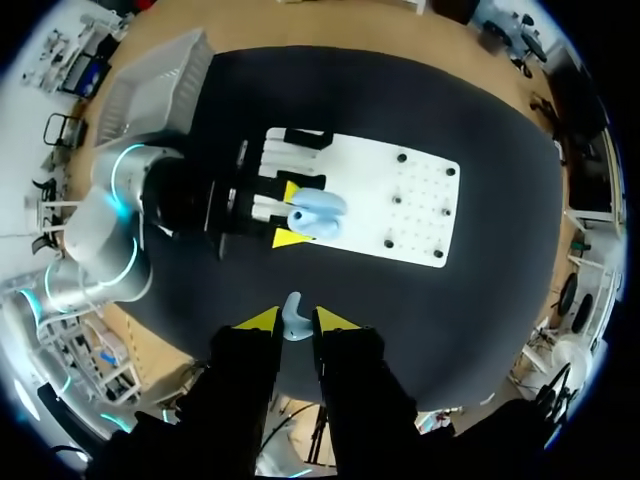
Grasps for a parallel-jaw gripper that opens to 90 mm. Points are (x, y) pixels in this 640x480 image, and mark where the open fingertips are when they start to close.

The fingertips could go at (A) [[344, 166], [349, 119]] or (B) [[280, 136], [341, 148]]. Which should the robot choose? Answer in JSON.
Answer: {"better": "B", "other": "misses"}

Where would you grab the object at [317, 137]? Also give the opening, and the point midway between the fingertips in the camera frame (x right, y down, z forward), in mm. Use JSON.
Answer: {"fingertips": [[307, 155], [313, 128]], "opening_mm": 42, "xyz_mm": [5, -126, 273]}

